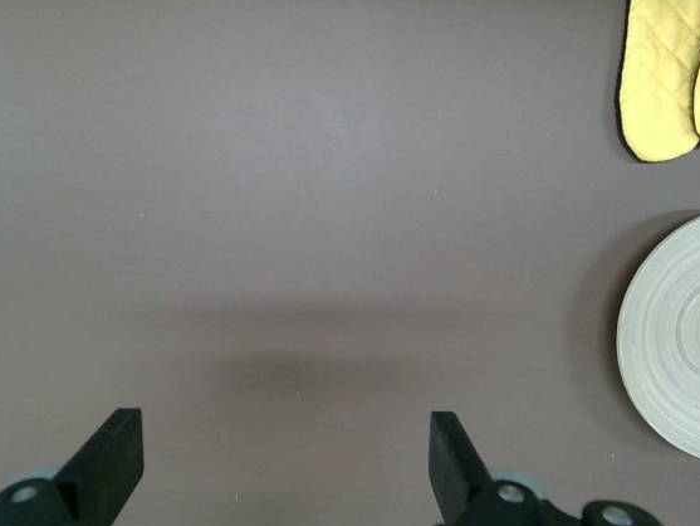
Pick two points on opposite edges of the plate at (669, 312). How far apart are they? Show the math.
True size ≈ 23.7 cm
Opposite edges: (667, 237), (667, 441)
Size in pixels = 441 − 237 = 204 px
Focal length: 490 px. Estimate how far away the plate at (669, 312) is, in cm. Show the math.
Depth = focal length × true size / size in pixels = 490 × 23.7 / 204 = 56.9 cm
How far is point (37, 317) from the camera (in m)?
0.57
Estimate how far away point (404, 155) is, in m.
0.56
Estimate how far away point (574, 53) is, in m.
0.55
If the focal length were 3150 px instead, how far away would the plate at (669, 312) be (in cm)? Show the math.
Depth = focal length × true size / size in pixels = 3150 × 23.7 / 204 = 366.0 cm
